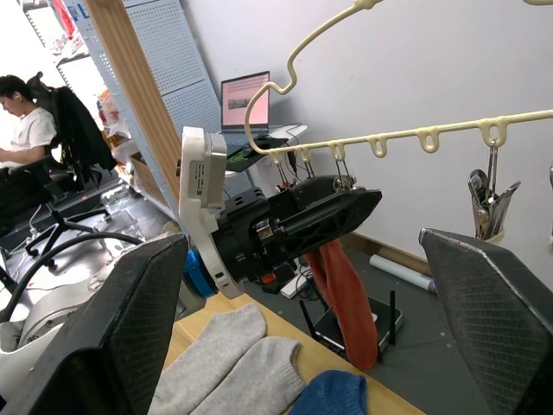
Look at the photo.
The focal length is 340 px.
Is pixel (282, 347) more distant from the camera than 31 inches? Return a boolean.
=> false
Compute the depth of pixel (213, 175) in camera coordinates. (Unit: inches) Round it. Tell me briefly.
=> Close to 8 inches.
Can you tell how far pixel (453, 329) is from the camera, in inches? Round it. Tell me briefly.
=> Somewhere near 4 inches.
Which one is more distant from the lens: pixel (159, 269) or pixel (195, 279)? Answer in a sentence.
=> That's pixel (195, 279).
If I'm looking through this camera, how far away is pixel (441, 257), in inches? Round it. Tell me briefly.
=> Looks like 4 inches.
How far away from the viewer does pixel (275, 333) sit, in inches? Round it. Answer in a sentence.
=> That's 17 inches.
